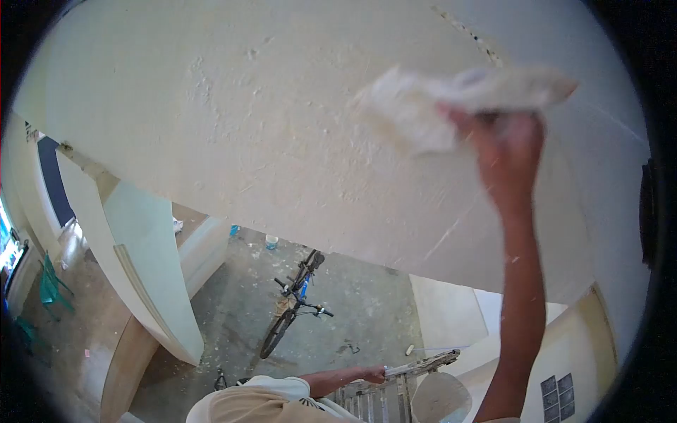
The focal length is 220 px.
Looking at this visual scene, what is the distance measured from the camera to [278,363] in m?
1.871

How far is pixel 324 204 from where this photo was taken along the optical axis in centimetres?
30.4

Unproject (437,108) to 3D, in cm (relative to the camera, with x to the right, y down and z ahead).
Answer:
(8.6, -8.2, 13.8)

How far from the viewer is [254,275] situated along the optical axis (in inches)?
103.79

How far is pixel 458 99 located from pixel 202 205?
0.355 metres

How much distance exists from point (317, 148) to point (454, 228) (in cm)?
26.5

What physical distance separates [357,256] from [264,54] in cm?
33.1

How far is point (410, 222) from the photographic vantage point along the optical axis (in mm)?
322

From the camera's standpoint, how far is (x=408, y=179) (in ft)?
0.906

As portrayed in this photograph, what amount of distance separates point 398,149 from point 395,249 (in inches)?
7.23

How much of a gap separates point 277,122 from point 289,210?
0.423 ft

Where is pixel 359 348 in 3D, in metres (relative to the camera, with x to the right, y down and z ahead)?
(0.444, 1.789, 2.453)

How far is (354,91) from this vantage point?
210 millimetres

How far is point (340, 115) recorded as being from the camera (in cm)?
22.9

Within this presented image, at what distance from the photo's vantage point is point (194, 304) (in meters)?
2.021

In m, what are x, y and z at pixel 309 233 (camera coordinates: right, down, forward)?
(-0.026, 0.031, 0.338)

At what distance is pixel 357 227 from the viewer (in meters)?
0.329

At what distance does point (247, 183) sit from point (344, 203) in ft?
0.453
